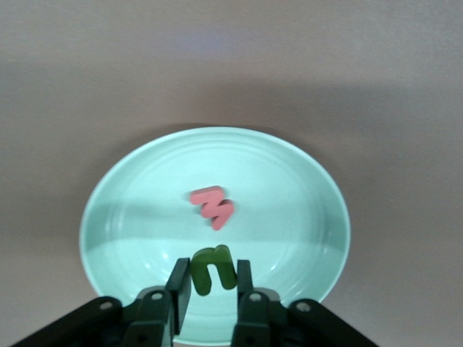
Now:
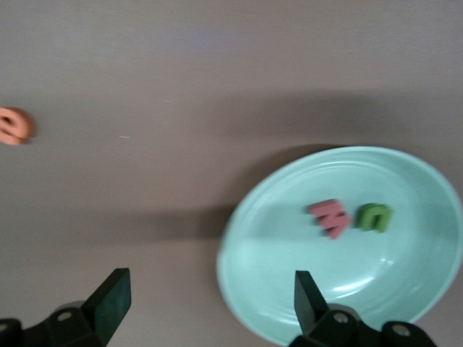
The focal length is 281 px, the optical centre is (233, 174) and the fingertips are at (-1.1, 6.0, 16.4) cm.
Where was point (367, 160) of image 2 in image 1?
[246, 144]
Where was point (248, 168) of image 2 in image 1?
[118, 147]
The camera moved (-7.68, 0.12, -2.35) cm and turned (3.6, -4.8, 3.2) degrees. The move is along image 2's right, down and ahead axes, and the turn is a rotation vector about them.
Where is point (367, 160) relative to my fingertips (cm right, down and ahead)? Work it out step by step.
In image 1: (246, 144)
Lens distortion: small
With the camera's turn undone = (246, 144) rotated by (-3.6, 4.8, -3.2) degrees = (268, 160)
Disparity in x = 268 − 367 = -99 px
Pixels from centre = 268 − 233 = 35 px
Depth = (focal length × move right − pixels from centre × move ahead) ÷ disparity = (281 × (-7.68) − 35 × (-2.35)) ÷ (-99) = (-2158.08 − (-82.25)) ÷ (-99) = -2075.83 ÷ (-99) = 21.0 cm
Right of the camera = (x − centre x) × depth ÷ focal length = (367 − 233) × 21.0 ÷ 281 = 10.0 cm
Down from the camera = (y − centre y) × depth ÷ focal length = (160 − 174) × 21.0 ÷ 281 = -1.0 cm
From the fingertips = (right, down, depth) − fingertips = (10.0, -1.0, 21.0) − (-1.1, 6.0, 16.4) = (11.1, -7.0, 4.6) cm
Would closing now pinch that exact spot? no
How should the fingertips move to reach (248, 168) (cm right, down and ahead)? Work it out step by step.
In image 1: (118, 147)
Lens distortion: small
With the camera's turn undone = (118, 147) rotated by (-3.6, 4.8, -3.2) degrees = (144, 171)
Disparity in x = 144 − 248 = -104 px
Pixels from centre = 144 − 233 = -89 px
Depth = (focal length × move right − pixels from centre × move ahead) ÷ disparity = (281 × (-7.68) − (-89) × (-2.35)) ÷ (-104) = (-2158.08 − 209.15) ÷ (-104) = -2367.23 ÷ (-104) = 22.8 cm
Right of the camera = (x − centre x) × depth ÷ focal length = (248 − 233) × 22.8 ÷ 281 = 1.2 cm
Down from the camera = (y − centre y) × depth ÷ focal length = (168 − 174) × 22.8 ÷ 281 = -0.5 cm
From the fingertips = (right, down, depth) − fingertips = (1.2, -0.5, 22.8) − (-1.1, 6.0, 16.4) = (2.3, -6.5, 6.4) cm
Would closing now pinch that exact spot? no
